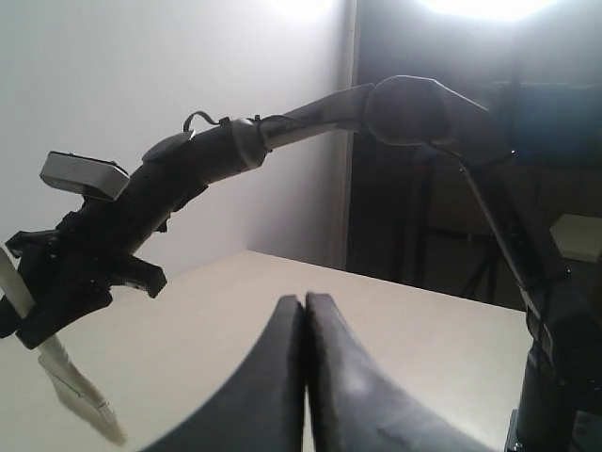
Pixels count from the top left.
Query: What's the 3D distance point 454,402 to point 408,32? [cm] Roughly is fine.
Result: 128
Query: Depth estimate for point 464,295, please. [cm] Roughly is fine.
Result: 221
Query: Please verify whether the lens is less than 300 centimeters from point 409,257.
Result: yep
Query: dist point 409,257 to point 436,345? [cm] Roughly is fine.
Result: 150
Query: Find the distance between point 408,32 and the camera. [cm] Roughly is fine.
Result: 155
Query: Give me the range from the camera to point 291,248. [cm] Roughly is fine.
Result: 139
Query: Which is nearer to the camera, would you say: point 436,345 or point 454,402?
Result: point 454,402
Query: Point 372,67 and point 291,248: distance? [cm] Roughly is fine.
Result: 64
